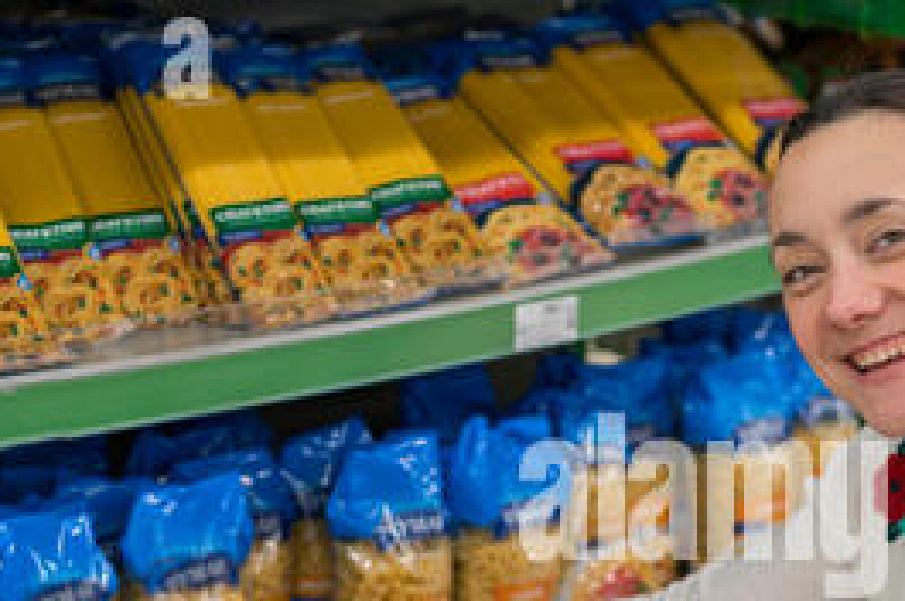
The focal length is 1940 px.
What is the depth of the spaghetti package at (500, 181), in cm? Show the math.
Opposite edges: (387, 80), (574, 271)
Actual size ~ 33.5 cm
Apparent size = sqrt((574 - 387)**2 + (271 - 80)**2) = 267 px
Distance from the camera = focal length * actual size / apparent size = 1940 * 33.5 / 267 = 243.4 cm
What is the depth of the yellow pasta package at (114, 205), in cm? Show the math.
Opposite edges: (49, 50), (171, 325)
Actual size ~ 34.2 cm
Apparent size = sqrt((171 - 49)**2 + (325 - 50)**2) = 301 px
Distance from the camera = focal length * actual size / apparent size = 1940 * 34.2 / 301 = 220.4 cm
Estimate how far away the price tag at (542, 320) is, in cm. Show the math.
Opposite edges: (512, 324), (579, 324)
Actual size ~ 7.8 cm
Apparent size = 579 - 512 = 67 px
Distance from the camera = focal length * actual size / apparent size = 1940 * 7.8 / 67 = 225.9 cm
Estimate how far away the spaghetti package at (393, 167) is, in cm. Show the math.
Opposite edges: (325, 47), (466, 288)
Actual size ~ 33.7 cm
Apparent size = sqrt((466 - 325)**2 + (288 - 47)**2) = 279 px
Distance from the camera = focal length * actual size / apparent size = 1940 * 33.7 / 279 = 234.3 cm
